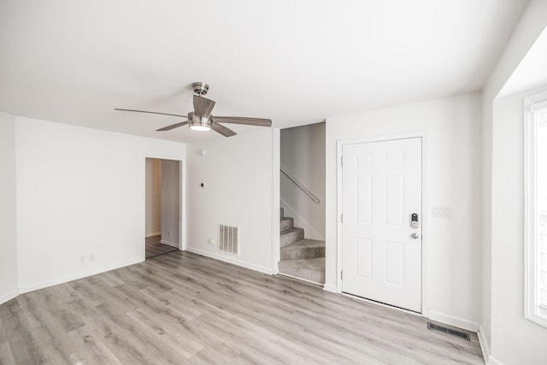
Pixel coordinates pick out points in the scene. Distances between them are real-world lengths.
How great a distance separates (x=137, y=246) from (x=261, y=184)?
2.64 m

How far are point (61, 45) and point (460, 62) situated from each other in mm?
2806

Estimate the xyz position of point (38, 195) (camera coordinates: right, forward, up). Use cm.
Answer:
(-328, 331, -18)

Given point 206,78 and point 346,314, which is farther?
point 346,314

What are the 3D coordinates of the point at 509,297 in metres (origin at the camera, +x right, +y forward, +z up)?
(1.81, 1.82, -0.88)

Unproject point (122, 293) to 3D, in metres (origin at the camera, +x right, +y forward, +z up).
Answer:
(-2.01, 3.16, -1.48)

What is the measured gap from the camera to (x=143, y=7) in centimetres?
121

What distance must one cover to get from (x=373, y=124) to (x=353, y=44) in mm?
1558

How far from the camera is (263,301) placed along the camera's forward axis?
297 cm

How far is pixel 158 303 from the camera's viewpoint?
2883 mm

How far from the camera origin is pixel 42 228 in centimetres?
334

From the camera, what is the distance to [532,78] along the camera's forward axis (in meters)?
1.55

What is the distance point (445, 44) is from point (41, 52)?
8.90 feet

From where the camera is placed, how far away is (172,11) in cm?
125

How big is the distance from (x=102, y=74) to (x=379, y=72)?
2266mm

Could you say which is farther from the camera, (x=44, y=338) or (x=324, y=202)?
(x=324, y=202)

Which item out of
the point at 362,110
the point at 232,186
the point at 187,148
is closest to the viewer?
the point at 362,110

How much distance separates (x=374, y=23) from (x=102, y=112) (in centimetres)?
315

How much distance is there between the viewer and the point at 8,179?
300 centimetres

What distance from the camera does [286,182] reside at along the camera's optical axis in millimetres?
5027

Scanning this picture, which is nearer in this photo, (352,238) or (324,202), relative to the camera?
(352,238)

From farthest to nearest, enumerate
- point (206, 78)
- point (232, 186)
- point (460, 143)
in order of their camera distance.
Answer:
point (232, 186)
point (460, 143)
point (206, 78)

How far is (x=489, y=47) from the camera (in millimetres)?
1589
